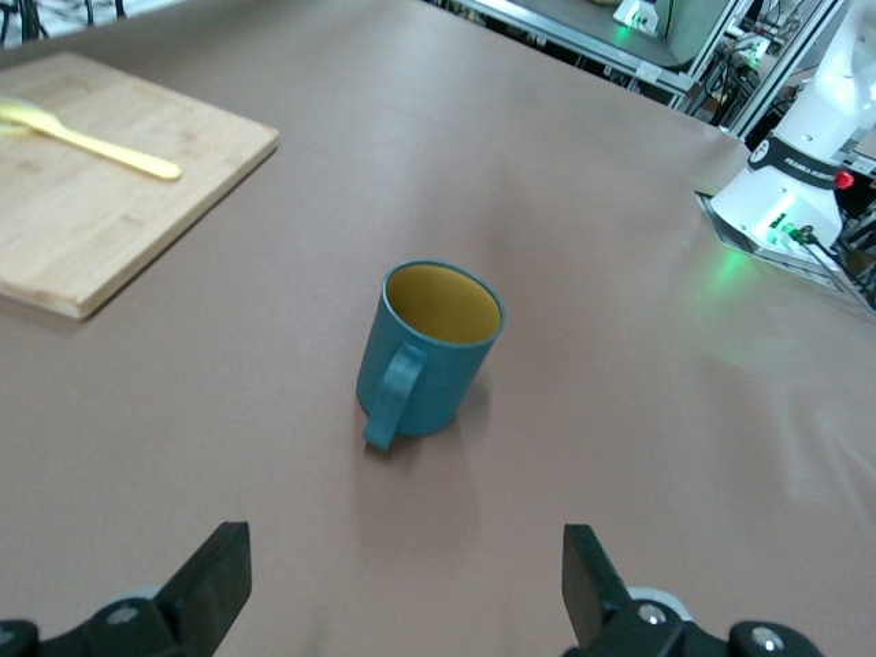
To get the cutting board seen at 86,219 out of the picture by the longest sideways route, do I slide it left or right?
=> right
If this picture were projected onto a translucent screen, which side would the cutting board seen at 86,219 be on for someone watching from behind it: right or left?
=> right
